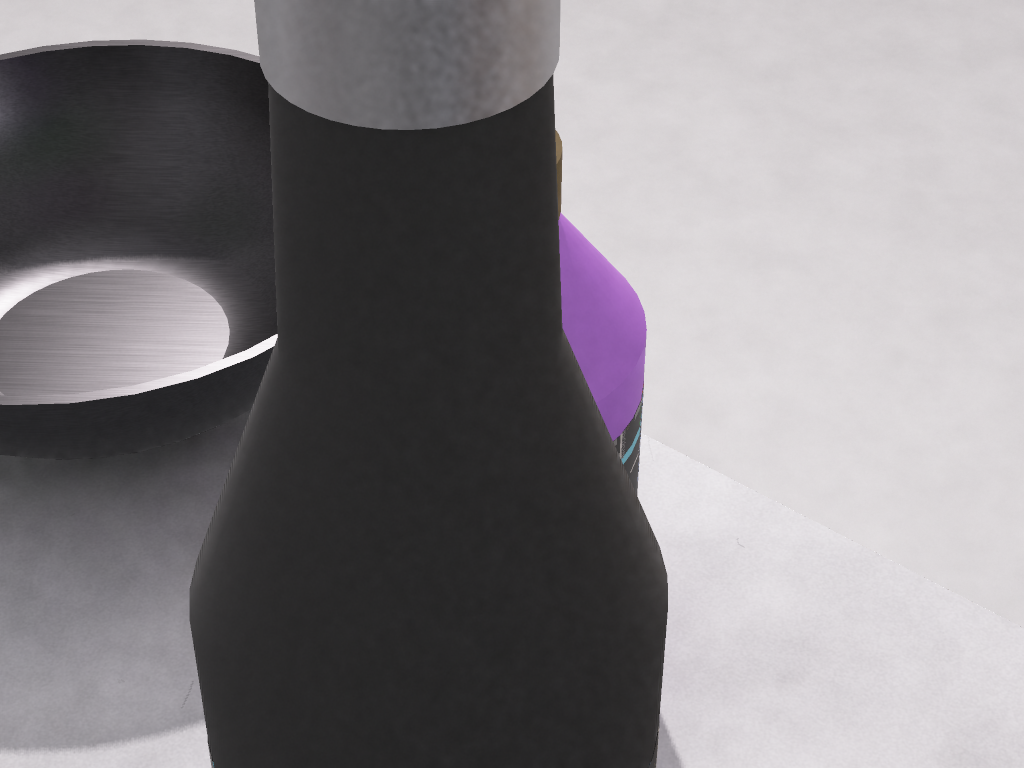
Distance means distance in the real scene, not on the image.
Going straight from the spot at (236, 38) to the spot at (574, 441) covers 1.69 m.
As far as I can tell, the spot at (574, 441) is 0.21 m from the camera.
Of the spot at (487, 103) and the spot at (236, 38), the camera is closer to the spot at (487, 103).
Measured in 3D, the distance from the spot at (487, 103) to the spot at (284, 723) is 0.08 m.
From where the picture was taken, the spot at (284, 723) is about 0.22 m away.
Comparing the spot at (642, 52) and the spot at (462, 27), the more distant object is the spot at (642, 52).
